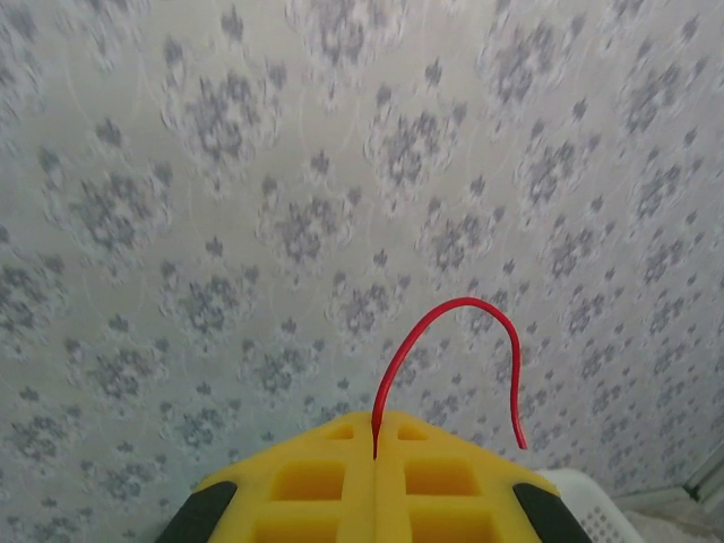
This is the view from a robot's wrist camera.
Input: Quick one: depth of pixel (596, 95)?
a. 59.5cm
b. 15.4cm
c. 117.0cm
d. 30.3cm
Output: d.
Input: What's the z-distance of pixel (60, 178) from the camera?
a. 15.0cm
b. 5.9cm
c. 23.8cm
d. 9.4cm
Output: c.
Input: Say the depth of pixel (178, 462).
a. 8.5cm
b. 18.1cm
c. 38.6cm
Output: c.
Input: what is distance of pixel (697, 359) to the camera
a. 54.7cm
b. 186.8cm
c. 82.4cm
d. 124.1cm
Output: a.
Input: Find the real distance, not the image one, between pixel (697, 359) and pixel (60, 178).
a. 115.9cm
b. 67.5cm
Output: b.
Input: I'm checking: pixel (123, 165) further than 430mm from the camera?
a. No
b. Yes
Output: a.
